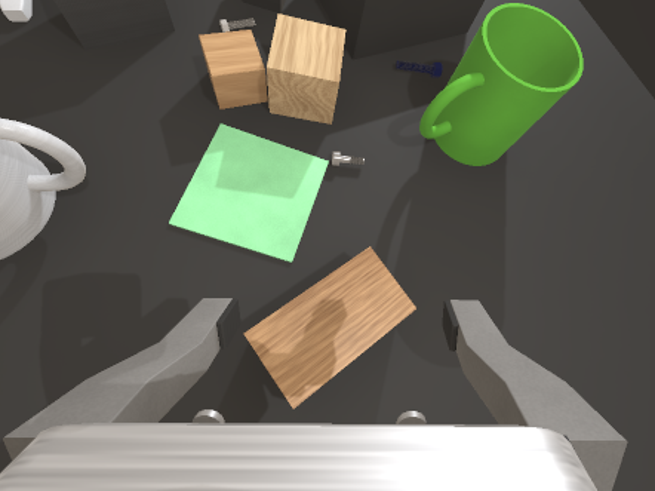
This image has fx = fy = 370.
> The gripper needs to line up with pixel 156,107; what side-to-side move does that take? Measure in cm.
15.7 centimeters left
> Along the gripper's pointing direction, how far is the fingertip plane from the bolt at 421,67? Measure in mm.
approx. 271 millimeters
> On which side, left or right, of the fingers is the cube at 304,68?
left
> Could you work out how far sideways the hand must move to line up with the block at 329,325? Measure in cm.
1.5 centimeters left
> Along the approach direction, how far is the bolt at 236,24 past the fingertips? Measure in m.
approx. 0.256 meters
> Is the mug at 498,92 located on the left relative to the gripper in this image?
no
